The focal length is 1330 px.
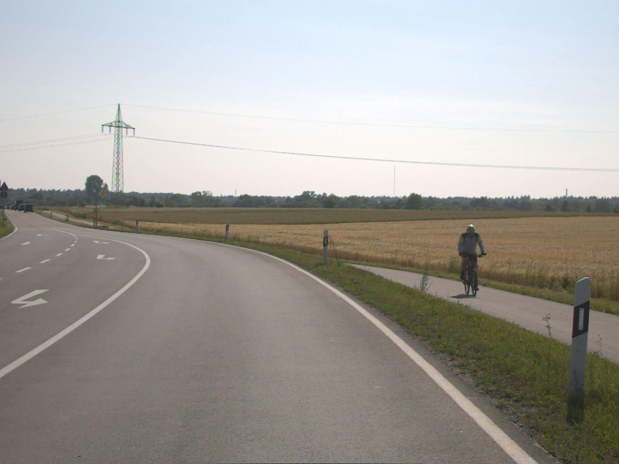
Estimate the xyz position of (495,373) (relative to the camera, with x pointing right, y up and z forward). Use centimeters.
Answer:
(177, -134, 1265)

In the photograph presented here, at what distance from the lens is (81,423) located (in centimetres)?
972

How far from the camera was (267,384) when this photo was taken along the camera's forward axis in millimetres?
11844

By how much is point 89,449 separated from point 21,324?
9911 mm

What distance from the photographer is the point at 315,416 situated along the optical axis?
10032 mm

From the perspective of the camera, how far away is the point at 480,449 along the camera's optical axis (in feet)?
28.4

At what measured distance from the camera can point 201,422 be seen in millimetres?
9721

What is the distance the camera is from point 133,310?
20.2 meters

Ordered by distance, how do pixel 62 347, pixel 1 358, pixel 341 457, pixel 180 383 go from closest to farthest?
pixel 341 457, pixel 180 383, pixel 1 358, pixel 62 347

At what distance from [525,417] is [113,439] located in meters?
3.13

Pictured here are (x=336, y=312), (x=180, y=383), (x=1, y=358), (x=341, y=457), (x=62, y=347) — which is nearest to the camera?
(x=341, y=457)

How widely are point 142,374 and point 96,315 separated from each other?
23.1 ft

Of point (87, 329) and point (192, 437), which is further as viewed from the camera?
point (87, 329)

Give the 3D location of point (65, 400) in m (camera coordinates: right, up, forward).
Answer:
(-2.00, -1.37, 10.85)

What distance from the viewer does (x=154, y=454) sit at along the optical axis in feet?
27.5

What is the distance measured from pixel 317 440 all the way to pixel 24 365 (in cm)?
530

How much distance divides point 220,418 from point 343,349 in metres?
4.82

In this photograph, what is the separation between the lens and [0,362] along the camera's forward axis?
1349cm

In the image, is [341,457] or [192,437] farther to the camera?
[192,437]

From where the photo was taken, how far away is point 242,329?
1734cm

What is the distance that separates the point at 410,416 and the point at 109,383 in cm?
316

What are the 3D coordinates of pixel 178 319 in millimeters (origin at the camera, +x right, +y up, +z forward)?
(-1847, -1220, 18676)

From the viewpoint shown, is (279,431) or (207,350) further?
(207,350)
